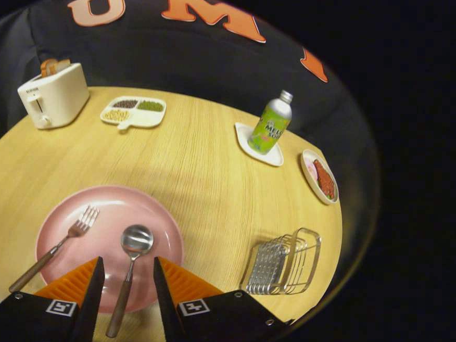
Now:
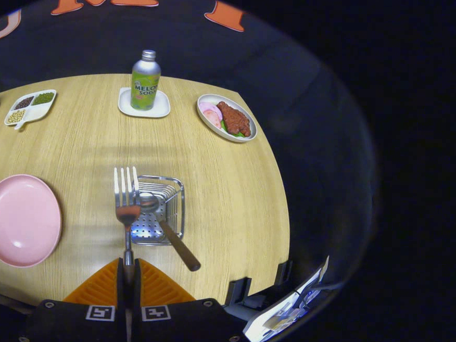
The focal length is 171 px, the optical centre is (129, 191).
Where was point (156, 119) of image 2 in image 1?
[272, 167]
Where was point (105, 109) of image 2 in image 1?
[224, 140]
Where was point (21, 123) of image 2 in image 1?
[124, 124]
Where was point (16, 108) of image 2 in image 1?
[115, 106]
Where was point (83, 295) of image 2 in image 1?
on the gripper
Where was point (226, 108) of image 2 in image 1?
[320, 167]
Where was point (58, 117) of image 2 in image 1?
[170, 133]
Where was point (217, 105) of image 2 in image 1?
[313, 163]
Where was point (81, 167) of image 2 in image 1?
[204, 201]
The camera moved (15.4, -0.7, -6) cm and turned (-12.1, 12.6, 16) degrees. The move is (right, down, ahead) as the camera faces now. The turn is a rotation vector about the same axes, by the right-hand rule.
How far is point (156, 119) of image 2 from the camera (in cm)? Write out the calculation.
In image 1: (272, 167)
Lens distortion: too large to triangulate
Depth by eye ~ 36.9 cm
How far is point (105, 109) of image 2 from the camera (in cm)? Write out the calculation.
In image 1: (224, 140)
Lens distortion: too large to triangulate
Depth by eye ~ 38.5 cm
